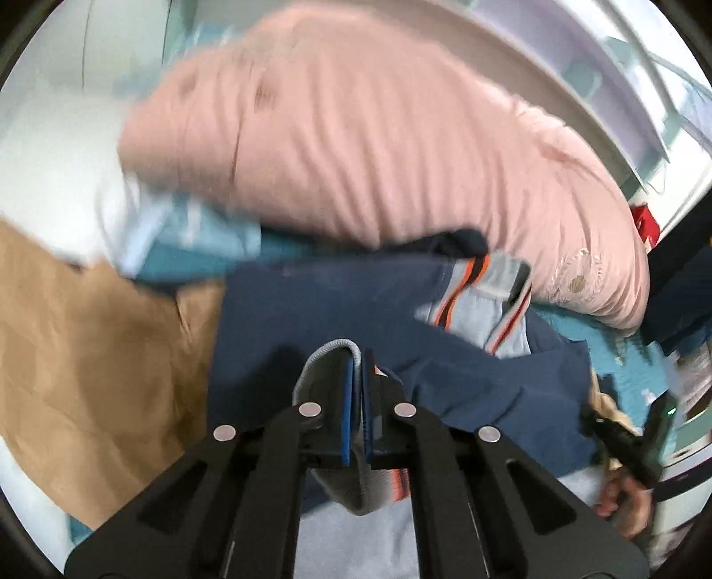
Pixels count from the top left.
range to point (x=265, y=316) = 6.4 in.
real distance point (x=159, y=127) to point (x=265, y=316) = 7.6 in.
true distance point (x=522, y=185) to point (x=575, y=344) = 9.0 in.
extra depth of point (x=575, y=344) over point (x=159, y=127) = 4.8 in.
viewer distance to point (x=412, y=114) = 7.9 in.
estimated 3D distance, point (x=412, y=114) to point (x=243, y=372) = 9.3 in.
closer: point (x=467, y=353) or point (x=243, y=372) = Point (x=243, y=372).
